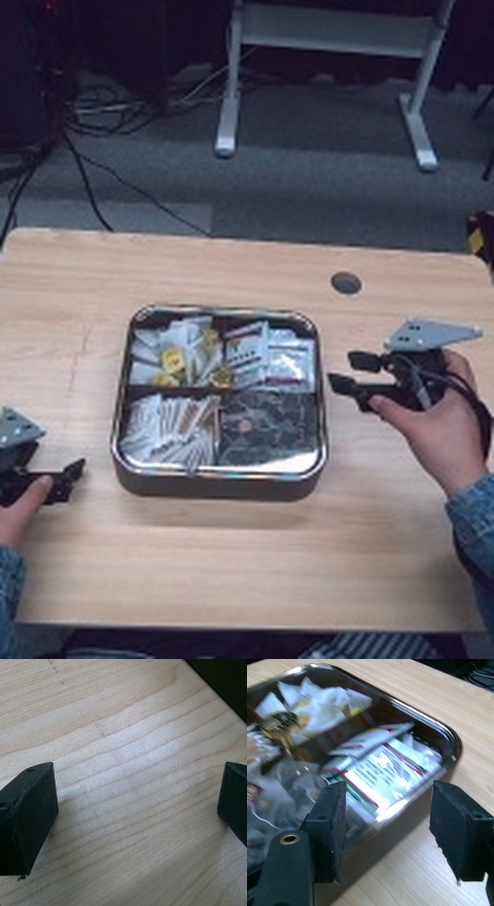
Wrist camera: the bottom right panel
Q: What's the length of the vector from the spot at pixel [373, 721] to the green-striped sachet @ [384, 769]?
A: 103 mm
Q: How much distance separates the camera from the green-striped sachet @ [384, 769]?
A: 201 mm
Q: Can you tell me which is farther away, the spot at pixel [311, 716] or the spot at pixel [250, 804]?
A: the spot at pixel [311, 716]
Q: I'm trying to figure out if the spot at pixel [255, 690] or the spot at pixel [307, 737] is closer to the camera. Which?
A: the spot at pixel [307, 737]
